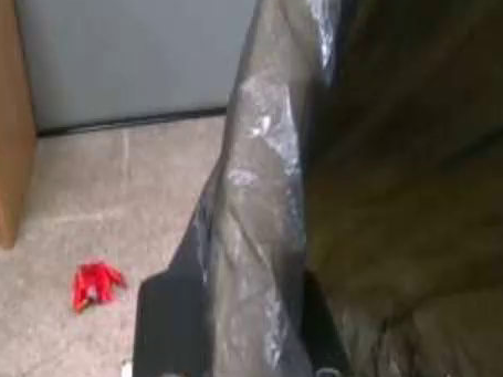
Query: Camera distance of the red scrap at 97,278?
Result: Approx. 85.7 centimeters
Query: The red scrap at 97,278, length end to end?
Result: Approx. 8.1 centimeters
